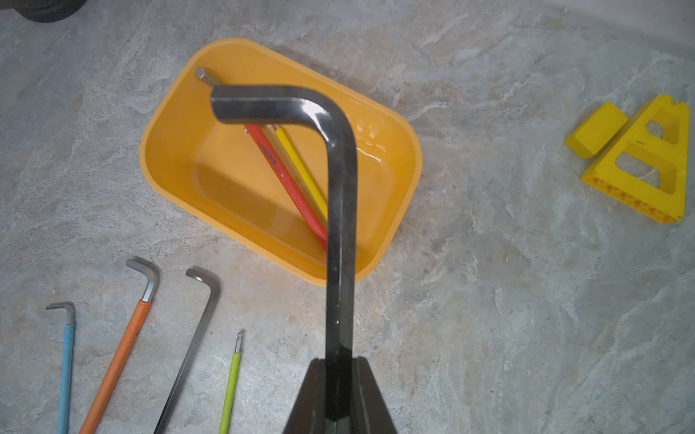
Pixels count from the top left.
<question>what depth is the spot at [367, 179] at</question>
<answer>286 millimeters</answer>
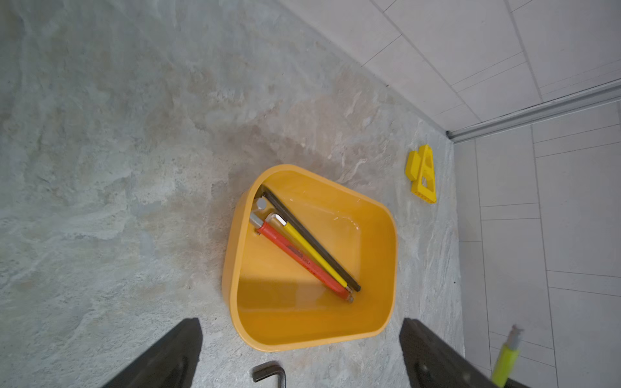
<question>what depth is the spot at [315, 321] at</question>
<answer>267 millimeters</answer>
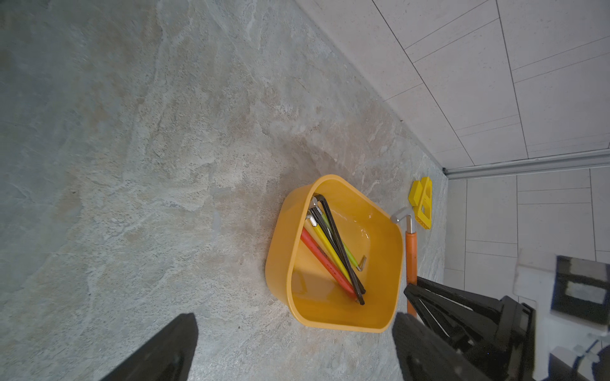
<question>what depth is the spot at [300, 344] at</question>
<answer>300 millimeters</answer>
